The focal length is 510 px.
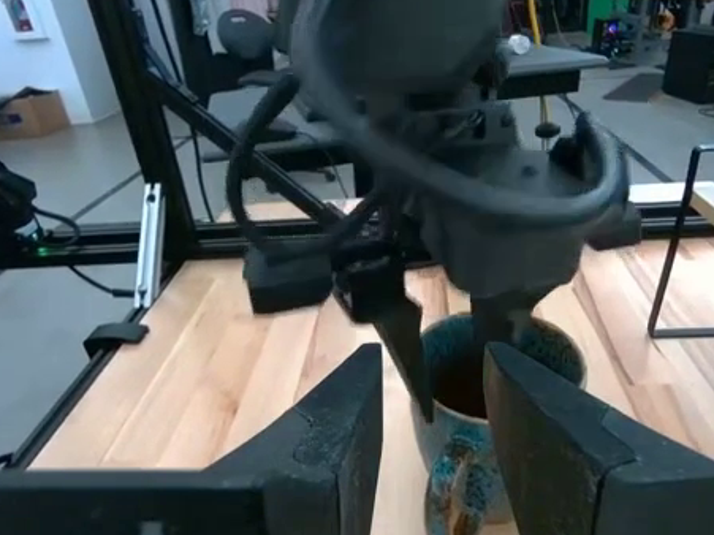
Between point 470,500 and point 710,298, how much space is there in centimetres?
39.7

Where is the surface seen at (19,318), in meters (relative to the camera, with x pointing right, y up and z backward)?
(-1.344, -0.206, -2.138)

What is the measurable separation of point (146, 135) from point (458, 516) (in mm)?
532

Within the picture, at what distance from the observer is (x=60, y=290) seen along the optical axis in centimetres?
231.1

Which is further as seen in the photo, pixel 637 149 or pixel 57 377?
pixel 637 149

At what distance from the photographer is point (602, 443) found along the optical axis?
0.062m

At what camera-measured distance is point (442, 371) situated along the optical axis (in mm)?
304

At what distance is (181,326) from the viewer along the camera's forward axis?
55.8cm

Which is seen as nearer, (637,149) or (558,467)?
(558,467)

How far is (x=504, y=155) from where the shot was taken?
19.1 cm

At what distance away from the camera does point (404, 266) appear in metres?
0.219

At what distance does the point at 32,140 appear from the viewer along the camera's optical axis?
189.96 inches

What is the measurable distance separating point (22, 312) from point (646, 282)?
2345mm

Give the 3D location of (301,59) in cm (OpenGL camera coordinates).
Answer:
(-1.4, 5.4, -13.6)

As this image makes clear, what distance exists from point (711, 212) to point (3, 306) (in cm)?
258.9

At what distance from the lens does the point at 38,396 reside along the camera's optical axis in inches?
65.47

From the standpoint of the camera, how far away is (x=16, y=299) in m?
2.285

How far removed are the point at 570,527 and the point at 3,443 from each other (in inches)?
71.29

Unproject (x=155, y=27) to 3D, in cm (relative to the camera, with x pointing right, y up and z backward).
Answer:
(-22.3, 26.8, -59.0)

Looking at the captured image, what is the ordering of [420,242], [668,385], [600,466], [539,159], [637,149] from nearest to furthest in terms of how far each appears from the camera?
1. [600,466]
2. [539,159]
3. [420,242]
4. [668,385]
5. [637,149]

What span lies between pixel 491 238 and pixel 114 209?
3329 mm

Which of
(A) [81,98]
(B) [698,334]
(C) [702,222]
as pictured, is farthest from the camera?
(A) [81,98]

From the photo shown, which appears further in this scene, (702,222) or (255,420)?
(702,222)
